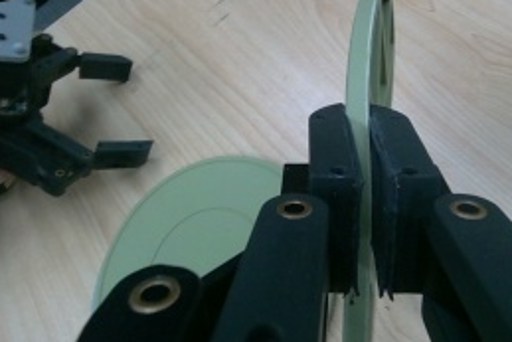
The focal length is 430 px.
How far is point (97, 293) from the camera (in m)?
0.285
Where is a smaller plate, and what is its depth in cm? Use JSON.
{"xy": [188, 226], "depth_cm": 28.5}
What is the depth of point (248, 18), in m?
0.383
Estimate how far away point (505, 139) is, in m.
0.269
